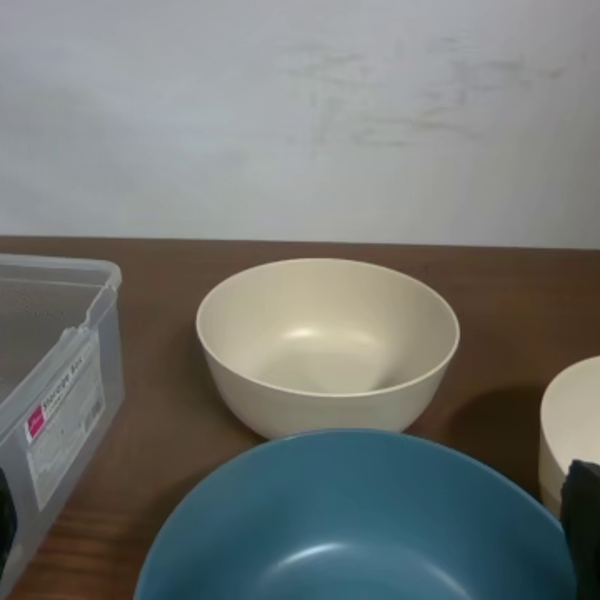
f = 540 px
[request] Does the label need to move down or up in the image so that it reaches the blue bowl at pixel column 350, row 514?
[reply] Down.
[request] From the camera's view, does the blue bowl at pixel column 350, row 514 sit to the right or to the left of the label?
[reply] Right.
